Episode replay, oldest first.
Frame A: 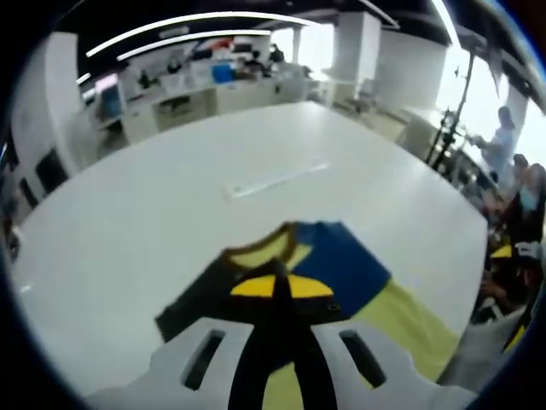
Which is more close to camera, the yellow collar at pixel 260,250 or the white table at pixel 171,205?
the yellow collar
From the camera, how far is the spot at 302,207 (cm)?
38.3 cm
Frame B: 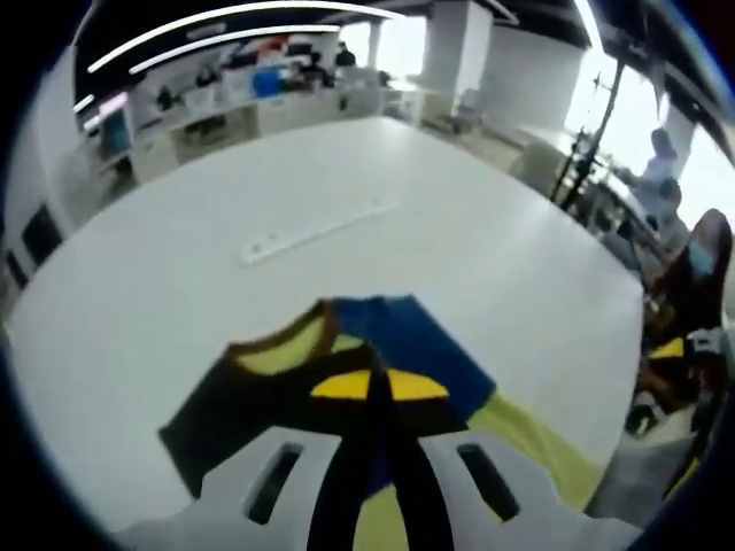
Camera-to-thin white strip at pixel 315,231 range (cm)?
37.7 cm
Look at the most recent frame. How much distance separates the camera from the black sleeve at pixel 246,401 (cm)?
19.0 cm
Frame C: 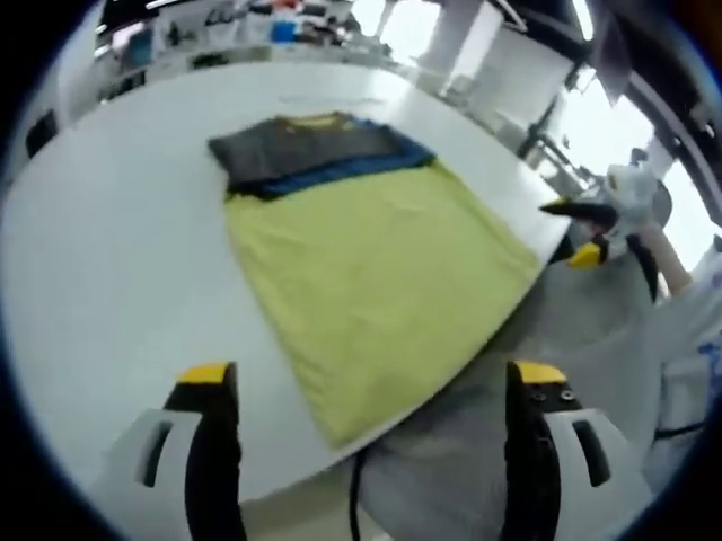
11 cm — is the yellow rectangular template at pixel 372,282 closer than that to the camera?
nope
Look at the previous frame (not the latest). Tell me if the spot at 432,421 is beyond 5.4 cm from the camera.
yep
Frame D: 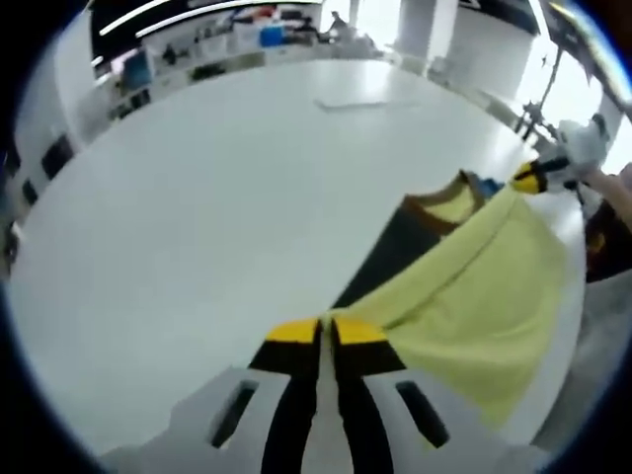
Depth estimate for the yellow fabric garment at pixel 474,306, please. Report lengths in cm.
13.1 cm
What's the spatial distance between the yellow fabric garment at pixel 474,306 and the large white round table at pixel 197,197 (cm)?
28.4 cm
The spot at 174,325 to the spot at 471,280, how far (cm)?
24.7 cm
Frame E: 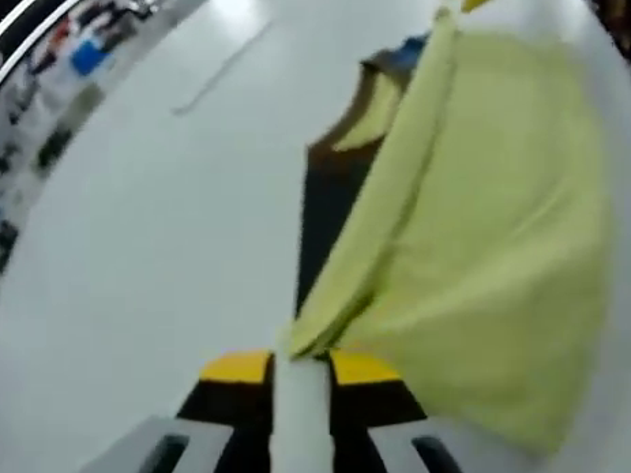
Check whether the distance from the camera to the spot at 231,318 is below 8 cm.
nope
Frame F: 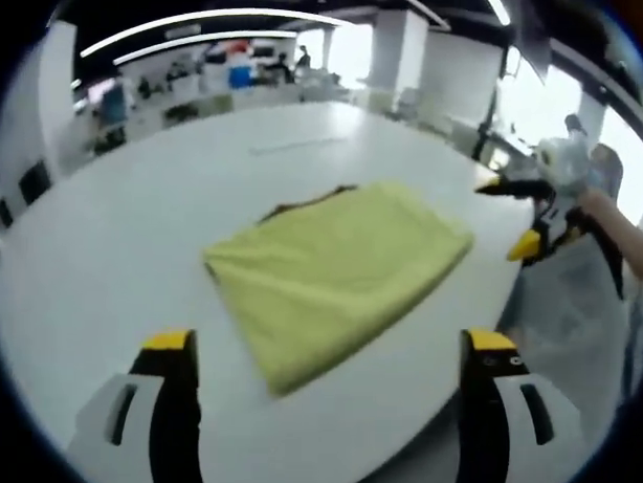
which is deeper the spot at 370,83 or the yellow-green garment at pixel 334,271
the spot at 370,83
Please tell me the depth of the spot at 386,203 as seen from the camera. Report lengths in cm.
36.9 cm
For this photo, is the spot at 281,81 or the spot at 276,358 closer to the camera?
the spot at 276,358
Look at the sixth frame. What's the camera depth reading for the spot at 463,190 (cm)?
46.5 cm
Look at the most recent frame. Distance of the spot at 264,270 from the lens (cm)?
25.3 cm
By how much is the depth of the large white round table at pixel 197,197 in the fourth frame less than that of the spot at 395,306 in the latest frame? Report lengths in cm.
3.3 cm
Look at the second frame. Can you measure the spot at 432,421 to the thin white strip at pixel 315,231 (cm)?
34.7 cm
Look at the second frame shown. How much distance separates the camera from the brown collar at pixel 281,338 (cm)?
24.9 cm
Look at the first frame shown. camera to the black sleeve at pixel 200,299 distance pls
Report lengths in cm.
22.7 cm
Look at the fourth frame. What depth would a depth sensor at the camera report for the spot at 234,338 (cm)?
12.3 cm
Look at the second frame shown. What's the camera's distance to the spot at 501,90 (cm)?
289.0 cm
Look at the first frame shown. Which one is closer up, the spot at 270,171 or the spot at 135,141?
the spot at 270,171
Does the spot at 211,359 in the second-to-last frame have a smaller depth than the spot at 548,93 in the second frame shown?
yep
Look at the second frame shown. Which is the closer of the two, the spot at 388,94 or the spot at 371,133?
the spot at 371,133
